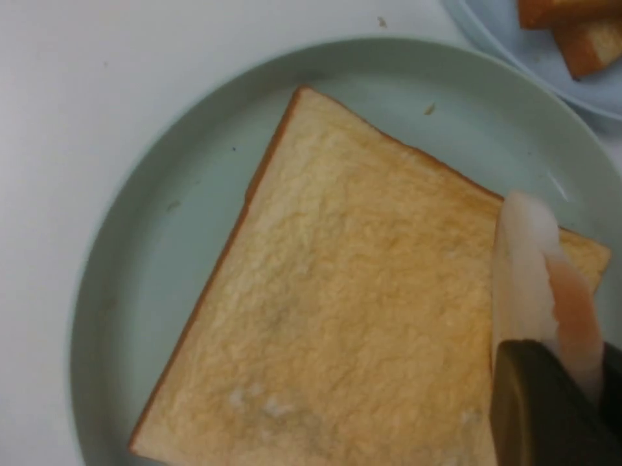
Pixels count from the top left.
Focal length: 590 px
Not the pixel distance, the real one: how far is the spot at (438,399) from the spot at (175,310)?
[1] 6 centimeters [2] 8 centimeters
[2]
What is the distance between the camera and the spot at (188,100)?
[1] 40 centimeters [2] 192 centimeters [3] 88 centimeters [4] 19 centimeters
[4]
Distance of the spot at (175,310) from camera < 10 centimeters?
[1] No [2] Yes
[1]
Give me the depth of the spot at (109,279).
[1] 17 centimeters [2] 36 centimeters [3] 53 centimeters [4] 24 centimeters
[1]
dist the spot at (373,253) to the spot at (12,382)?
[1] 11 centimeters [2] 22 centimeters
[1]
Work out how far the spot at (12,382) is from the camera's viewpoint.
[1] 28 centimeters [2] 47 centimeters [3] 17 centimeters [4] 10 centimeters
[3]
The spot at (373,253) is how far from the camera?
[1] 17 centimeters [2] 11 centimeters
[1]
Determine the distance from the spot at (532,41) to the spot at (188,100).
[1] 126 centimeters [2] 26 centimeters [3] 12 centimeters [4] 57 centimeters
[3]
